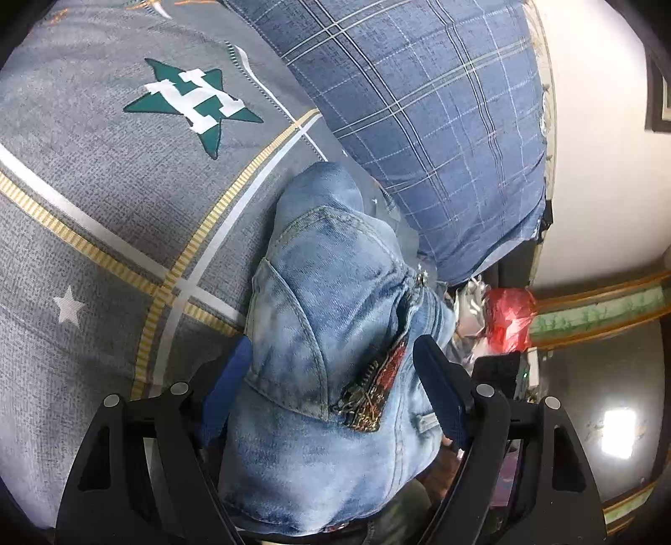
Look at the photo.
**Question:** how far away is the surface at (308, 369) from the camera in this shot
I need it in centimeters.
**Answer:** 11.6 centimeters

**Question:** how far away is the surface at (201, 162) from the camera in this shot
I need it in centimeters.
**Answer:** 13.5 centimeters

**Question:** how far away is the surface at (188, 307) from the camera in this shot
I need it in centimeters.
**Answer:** 12.1 centimeters

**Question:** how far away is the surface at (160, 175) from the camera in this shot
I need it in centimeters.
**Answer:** 11.1 centimeters

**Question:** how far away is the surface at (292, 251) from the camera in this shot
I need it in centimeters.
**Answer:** 13.5 centimeters

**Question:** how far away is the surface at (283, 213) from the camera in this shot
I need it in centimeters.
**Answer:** 15.6 centimeters

